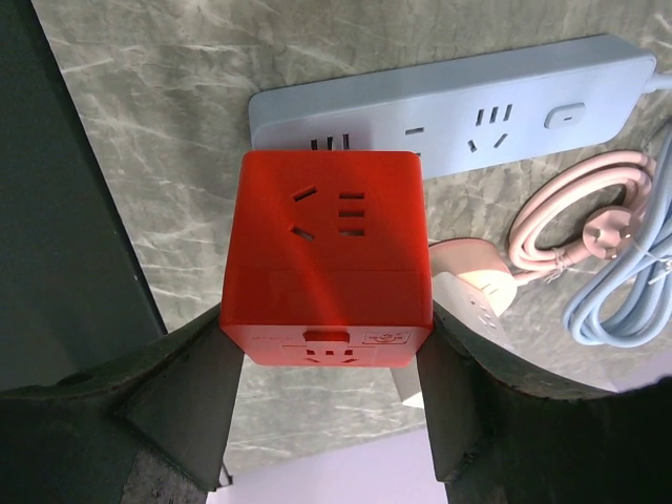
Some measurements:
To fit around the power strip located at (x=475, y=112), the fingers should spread 4.7 cm.
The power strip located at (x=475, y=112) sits 16.8 cm from the camera.
